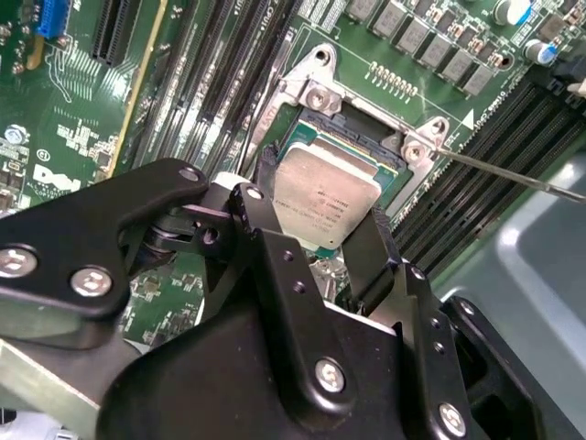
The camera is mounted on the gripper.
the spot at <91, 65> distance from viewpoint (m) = 0.130
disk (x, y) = Not in frame
